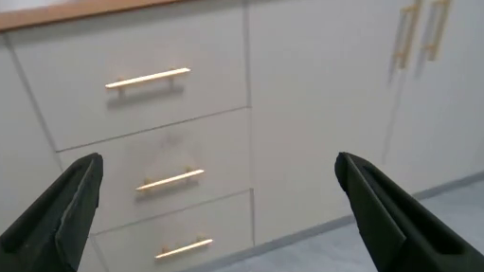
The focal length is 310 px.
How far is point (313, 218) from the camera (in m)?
0.986
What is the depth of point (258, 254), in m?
0.974
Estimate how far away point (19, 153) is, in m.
0.581
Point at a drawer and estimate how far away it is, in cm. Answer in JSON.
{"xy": [79, 55], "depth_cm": 52.6}
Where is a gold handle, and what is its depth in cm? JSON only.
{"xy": [167, 74], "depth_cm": 57.6}
